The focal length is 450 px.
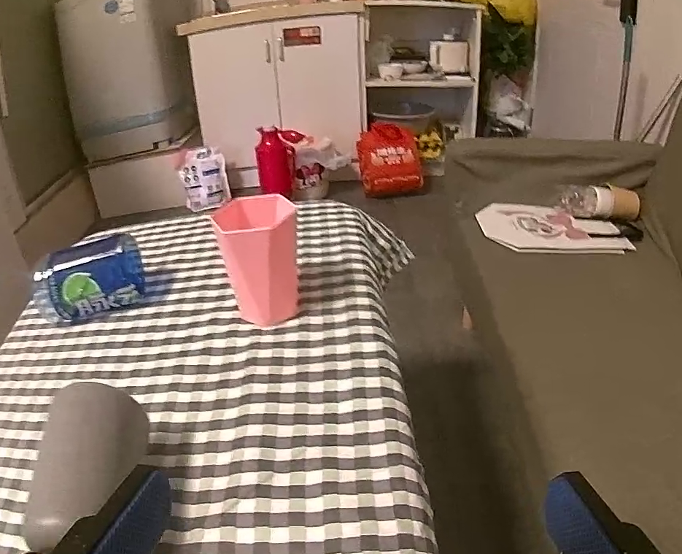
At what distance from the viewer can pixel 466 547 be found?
64.9cm

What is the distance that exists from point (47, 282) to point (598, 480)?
0.629 m

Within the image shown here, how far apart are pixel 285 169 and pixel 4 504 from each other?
4.738 feet

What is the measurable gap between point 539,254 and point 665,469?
0.495 m

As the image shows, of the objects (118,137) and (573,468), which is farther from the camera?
(118,137)

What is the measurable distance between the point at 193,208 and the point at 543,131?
1.582 metres

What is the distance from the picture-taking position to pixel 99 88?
1.584 metres

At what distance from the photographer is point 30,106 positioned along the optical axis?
4.564 ft

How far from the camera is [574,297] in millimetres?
706

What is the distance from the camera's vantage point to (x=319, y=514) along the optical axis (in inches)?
8.94

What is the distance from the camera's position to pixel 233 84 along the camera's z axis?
5.628 ft

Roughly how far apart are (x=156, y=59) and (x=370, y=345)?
5.617 ft

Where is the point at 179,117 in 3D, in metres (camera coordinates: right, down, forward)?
(-0.690, -0.701, 1.775)

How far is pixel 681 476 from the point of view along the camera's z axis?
40.0 centimetres

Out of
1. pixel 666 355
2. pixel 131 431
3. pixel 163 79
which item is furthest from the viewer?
pixel 163 79

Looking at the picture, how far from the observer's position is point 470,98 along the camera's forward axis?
1.870 meters

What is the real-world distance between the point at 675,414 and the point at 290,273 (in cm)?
54.9

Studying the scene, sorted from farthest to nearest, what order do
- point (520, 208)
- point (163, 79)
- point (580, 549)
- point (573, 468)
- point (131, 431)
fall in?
1. point (163, 79)
2. point (520, 208)
3. point (573, 468)
4. point (131, 431)
5. point (580, 549)

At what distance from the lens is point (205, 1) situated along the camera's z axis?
5.929 feet

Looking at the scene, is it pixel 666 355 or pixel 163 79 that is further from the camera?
pixel 163 79

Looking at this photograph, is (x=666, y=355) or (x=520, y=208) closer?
(x=666, y=355)

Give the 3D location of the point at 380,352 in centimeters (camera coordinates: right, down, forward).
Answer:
(3.0, 5.7, 33.6)

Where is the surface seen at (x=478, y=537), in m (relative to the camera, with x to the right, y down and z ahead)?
(0.241, 0.449, 0.663)
